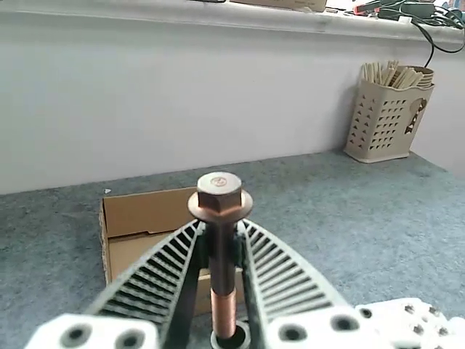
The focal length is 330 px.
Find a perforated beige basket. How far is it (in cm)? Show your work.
Pixel: (388, 113)
Endpoints: (378, 160), (395, 90)
Size in the image = √((395 - 378)² + (160 - 90)²) = 72 px
Real size ≈ 15.3 cm
Distance = focal length × real size / size in the image = 330 × 15.3 / 72 = 70.1 cm
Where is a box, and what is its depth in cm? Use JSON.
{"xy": [136, 221], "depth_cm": 40.9}
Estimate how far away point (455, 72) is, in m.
0.755
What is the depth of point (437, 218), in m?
0.527
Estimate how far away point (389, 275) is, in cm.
40.2
